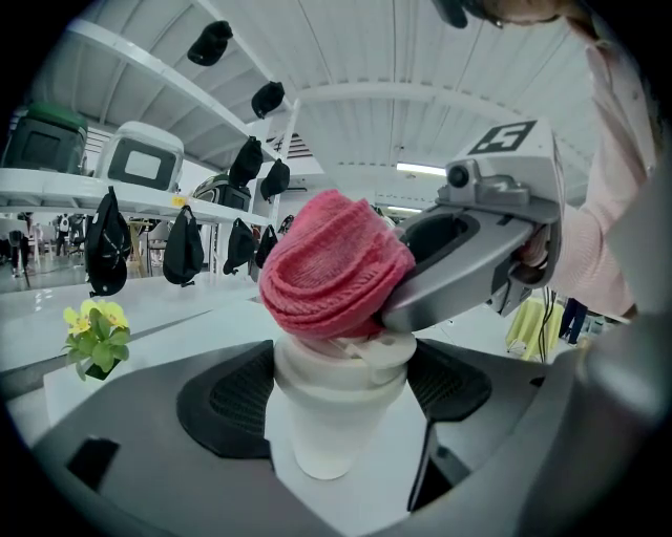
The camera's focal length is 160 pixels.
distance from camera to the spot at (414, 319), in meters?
0.09 m

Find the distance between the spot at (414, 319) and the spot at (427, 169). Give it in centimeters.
316 cm

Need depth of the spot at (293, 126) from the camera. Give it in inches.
35 in

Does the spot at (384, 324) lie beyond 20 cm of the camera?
no

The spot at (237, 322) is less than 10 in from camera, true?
no

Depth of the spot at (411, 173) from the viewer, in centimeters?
271 cm

